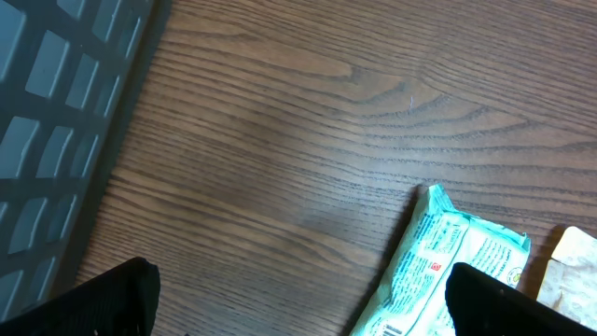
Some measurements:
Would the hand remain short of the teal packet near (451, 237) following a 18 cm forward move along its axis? No
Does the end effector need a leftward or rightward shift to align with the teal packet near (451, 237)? Right
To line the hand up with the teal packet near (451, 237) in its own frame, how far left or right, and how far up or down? Right: 9.2 cm, down: 4.5 cm
